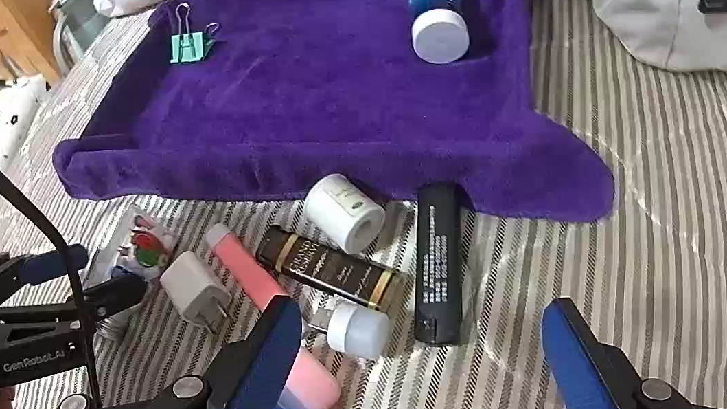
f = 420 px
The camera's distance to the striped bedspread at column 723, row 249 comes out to 184 mm.
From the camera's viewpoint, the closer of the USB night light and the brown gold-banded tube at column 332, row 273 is the USB night light.
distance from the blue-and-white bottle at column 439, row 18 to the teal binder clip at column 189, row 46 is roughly 226 mm
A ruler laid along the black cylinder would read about 78 mm.
